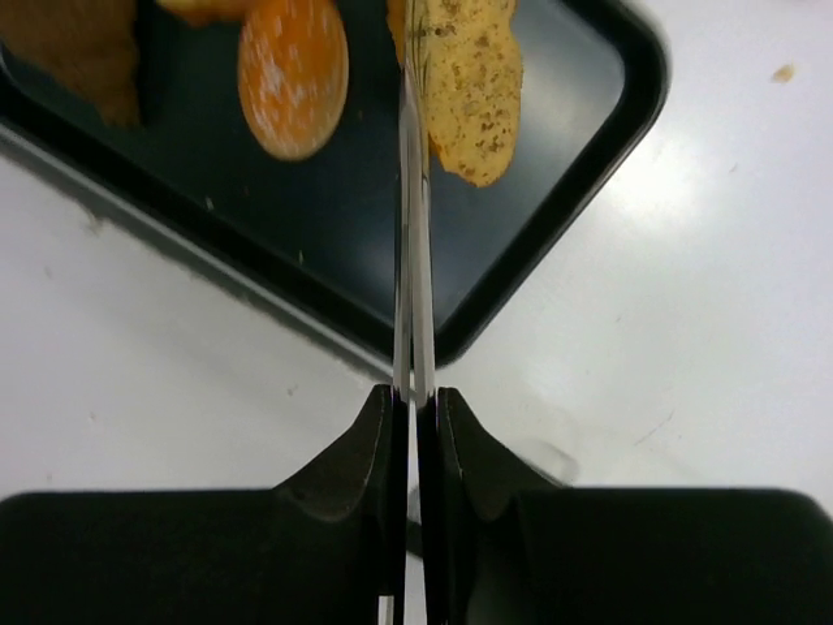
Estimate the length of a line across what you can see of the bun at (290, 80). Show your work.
Real size: about 5.5 cm
Endpoints: (238, 80), (348, 80)
Apparent size = 348 - 238 = 110 px
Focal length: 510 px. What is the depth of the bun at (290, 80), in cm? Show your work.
Distance from the camera = focal length * real size / apparent size = 510 * 5.5 / 110 = 25.5 cm
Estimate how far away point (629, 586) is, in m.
0.030
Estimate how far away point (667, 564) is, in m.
0.031
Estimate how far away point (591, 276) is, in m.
0.330
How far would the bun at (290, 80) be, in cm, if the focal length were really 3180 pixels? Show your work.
Distance from the camera = focal length * real size / apparent size = 3180 * 5.5 / 110 = 159.0 cm
